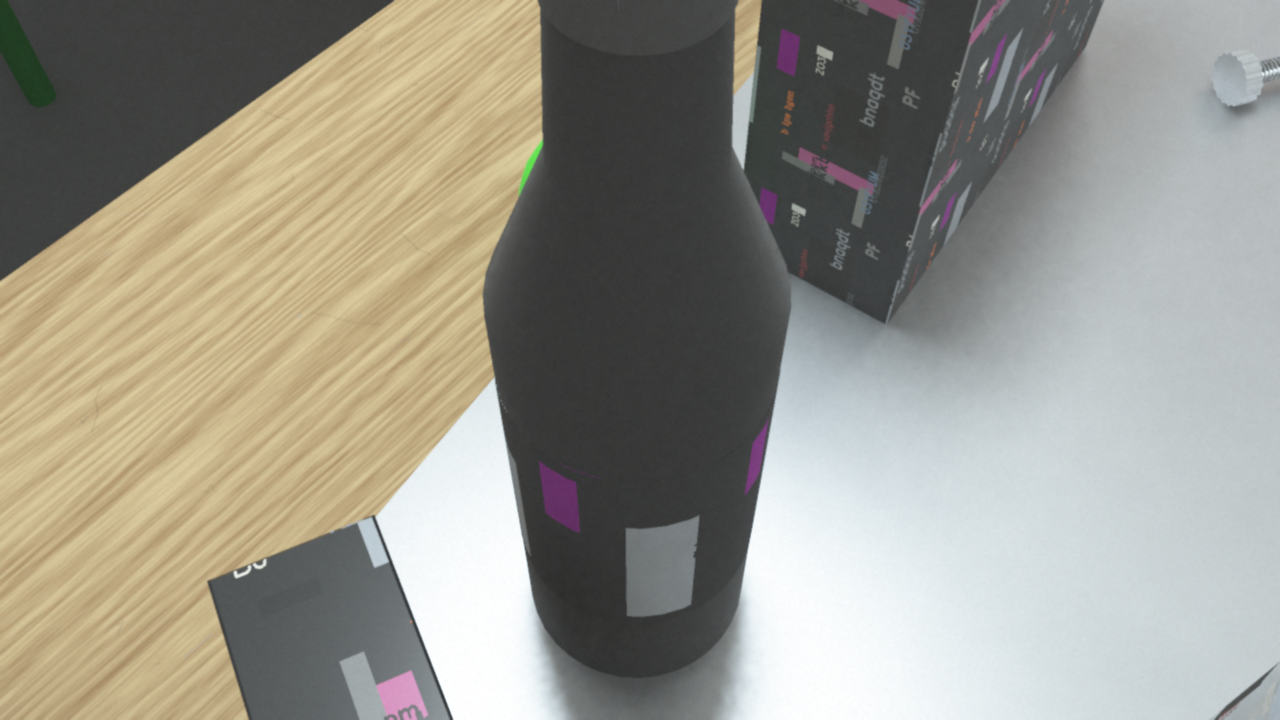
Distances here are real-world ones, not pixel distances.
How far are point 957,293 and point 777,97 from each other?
0.100 meters

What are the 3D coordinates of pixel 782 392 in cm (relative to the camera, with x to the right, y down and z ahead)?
(4.4, 1.0, 40.0)

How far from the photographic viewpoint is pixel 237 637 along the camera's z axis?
26.0 cm

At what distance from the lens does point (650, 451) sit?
24.4 centimetres

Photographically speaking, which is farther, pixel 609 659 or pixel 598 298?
pixel 609 659

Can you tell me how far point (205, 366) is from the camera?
40.5 cm

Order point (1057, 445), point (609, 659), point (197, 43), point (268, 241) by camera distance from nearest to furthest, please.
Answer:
point (609, 659), point (1057, 445), point (268, 241), point (197, 43)

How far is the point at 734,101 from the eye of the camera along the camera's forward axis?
46.7 cm

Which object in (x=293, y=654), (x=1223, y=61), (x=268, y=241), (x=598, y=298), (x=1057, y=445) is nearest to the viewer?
(x=598, y=298)

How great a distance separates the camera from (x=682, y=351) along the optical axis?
226mm

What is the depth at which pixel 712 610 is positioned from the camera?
329 millimetres

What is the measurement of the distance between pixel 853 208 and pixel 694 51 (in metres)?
0.206

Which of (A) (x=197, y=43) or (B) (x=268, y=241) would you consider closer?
(B) (x=268, y=241)

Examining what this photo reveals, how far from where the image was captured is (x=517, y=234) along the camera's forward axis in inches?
9.02

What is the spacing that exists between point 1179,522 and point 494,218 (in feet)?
0.773

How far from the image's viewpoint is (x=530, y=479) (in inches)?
10.83

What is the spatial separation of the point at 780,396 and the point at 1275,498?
5.83 inches

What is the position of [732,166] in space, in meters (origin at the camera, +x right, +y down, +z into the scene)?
(0.016, -0.033, 0.217)

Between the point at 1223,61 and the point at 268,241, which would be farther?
the point at 1223,61

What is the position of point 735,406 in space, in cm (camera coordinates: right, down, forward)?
(1.8, 0.9, 24.2)

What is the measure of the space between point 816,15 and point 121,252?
0.244 metres

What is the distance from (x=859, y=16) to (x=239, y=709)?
24.4 centimetres

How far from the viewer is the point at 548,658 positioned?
35.4cm
